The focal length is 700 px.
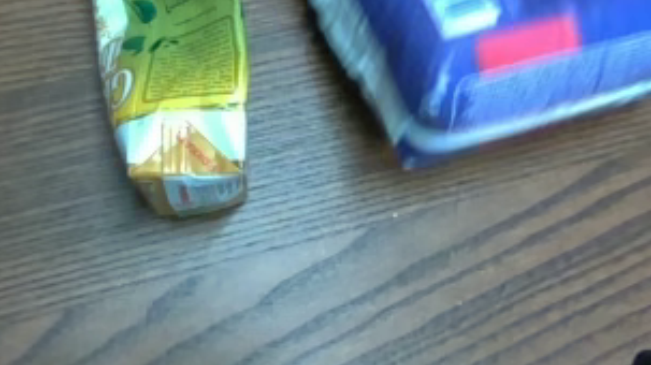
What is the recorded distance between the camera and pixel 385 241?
279 millimetres

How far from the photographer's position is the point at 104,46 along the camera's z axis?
0.787 ft

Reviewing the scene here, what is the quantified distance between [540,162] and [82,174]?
185 mm

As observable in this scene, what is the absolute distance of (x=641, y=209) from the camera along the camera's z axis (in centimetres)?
30.1

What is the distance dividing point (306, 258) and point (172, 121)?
83mm

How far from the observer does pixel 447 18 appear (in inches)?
9.26

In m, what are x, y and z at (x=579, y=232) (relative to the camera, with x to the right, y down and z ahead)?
(0.100, 0.020, 0.294)

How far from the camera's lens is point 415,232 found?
0.927 ft

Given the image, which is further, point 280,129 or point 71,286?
point 280,129

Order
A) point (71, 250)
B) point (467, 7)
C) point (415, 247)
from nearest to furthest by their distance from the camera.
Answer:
1. point (467, 7)
2. point (71, 250)
3. point (415, 247)

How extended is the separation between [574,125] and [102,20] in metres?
0.20

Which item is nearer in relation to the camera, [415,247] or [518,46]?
[518,46]

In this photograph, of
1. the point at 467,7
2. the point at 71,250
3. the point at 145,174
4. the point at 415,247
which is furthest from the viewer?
the point at 415,247

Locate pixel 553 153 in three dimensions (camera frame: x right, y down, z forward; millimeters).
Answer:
(93, -12, 300)

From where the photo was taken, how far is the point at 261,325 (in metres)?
0.26

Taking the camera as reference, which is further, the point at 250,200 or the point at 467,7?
the point at 250,200

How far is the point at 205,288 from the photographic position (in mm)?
263

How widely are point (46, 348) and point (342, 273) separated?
11.4 centimetres

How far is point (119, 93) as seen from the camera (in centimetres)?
22.9

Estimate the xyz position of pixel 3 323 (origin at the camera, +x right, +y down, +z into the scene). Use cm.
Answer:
(-11.9, 5.2, 24.8)

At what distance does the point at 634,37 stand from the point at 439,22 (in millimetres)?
70

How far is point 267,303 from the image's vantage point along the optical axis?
0.27m

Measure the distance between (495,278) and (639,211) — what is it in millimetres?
68
